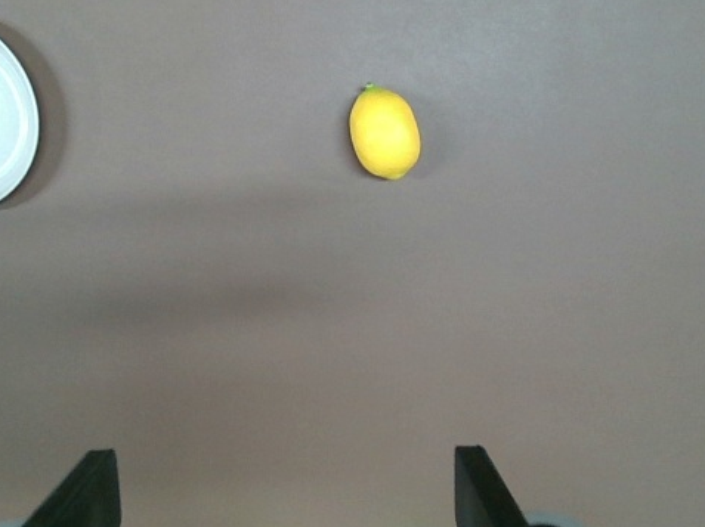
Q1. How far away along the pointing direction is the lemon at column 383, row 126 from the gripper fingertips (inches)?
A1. 14.7 inches.

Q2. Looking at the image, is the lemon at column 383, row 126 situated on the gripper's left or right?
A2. Right.

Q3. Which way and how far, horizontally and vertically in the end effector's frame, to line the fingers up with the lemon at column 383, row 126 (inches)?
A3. Right by 2.6 inches, up by 5.0 inches.

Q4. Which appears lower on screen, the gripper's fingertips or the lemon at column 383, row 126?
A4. The gripper's fingertips.

